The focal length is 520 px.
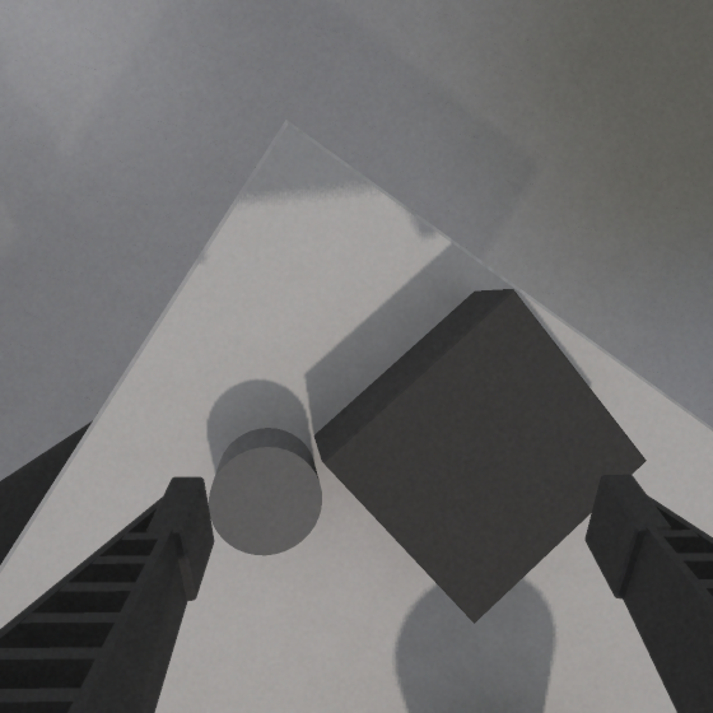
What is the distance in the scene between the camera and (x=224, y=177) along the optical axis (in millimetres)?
1023

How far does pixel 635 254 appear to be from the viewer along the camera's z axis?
1182mm

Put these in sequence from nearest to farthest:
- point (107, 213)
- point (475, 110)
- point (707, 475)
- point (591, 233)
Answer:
point (707, 475) < point (107, 213) < point (475, 110) < point (591, 233)

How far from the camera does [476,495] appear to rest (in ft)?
0.642

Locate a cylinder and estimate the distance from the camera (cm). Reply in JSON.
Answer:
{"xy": [265, 493], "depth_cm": 19.2}

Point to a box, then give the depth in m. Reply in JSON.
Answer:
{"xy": [478, 448], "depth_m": 0.194}

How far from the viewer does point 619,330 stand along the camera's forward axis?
3.921 feet

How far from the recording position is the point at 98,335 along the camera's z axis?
1015mm

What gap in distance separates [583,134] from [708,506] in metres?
1.088

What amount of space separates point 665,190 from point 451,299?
1.212 m

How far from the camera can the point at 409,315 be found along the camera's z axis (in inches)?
8.83

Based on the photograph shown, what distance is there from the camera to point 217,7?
0.989m

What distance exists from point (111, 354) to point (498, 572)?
988mm

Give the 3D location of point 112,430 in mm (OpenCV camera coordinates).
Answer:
(-99, 30, 209)

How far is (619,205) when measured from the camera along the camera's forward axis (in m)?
1.163

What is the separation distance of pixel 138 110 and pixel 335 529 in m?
1.019

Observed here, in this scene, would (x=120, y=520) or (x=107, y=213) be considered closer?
(x=120, y=520)

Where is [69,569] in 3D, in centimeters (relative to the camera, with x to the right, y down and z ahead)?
(-11.8, 8.8, 21.2)

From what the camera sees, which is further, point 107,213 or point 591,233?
point 591,233
